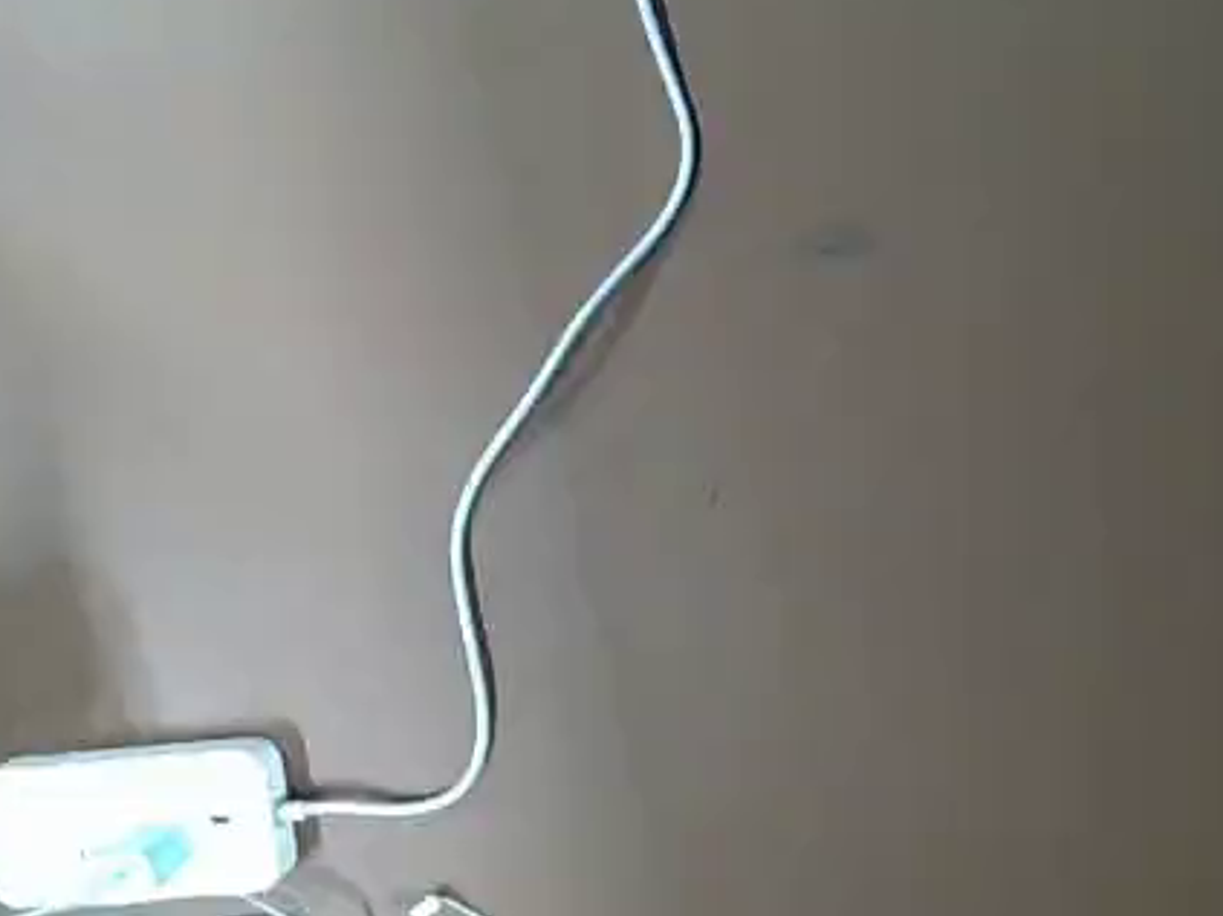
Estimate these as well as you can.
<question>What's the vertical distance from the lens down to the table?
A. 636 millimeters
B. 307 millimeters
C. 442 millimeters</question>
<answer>A.</answer>
